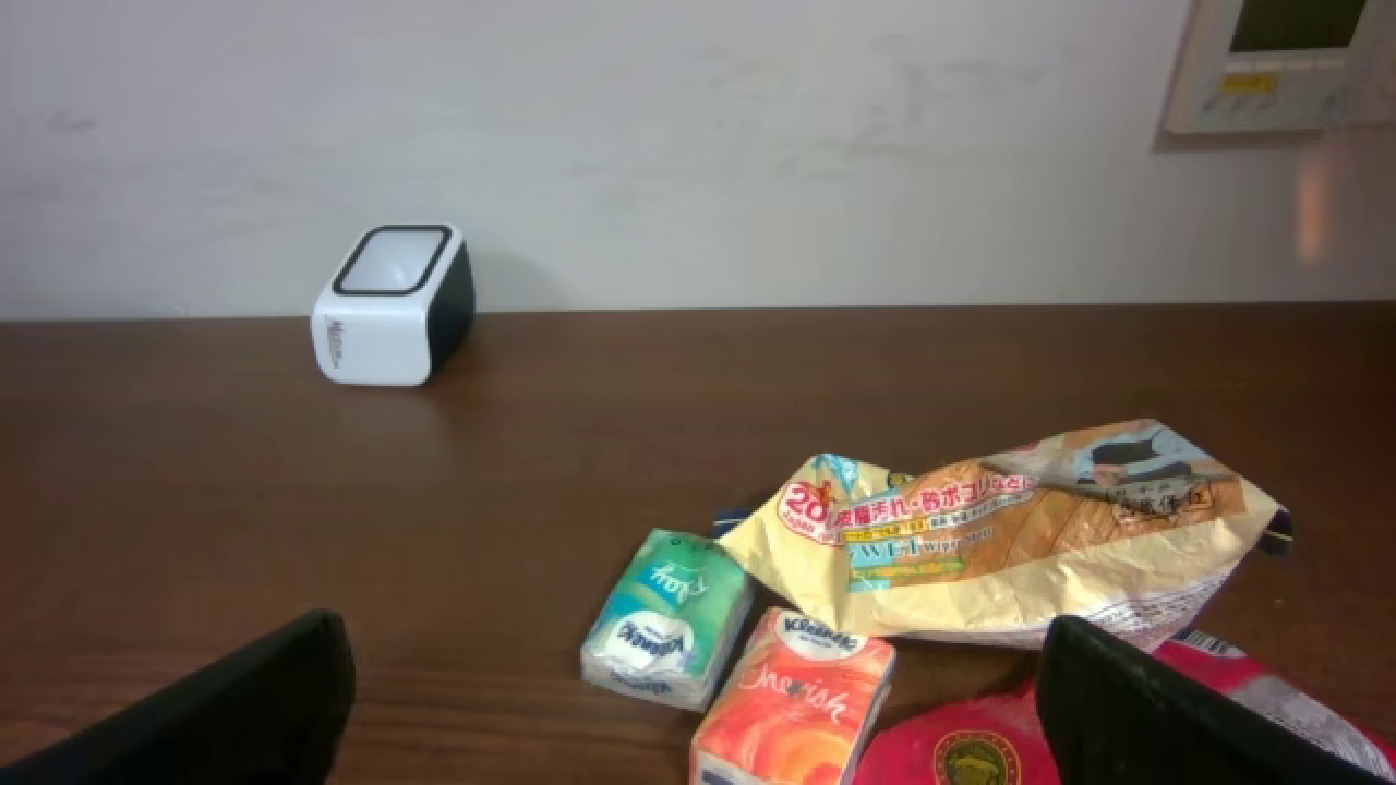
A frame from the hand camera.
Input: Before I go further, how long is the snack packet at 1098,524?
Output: roughly 17.2 centimeters
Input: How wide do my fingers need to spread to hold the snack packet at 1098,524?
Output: roughly 6.7 centimeters
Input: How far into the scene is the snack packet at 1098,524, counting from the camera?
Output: roughly 21.8 centimeters
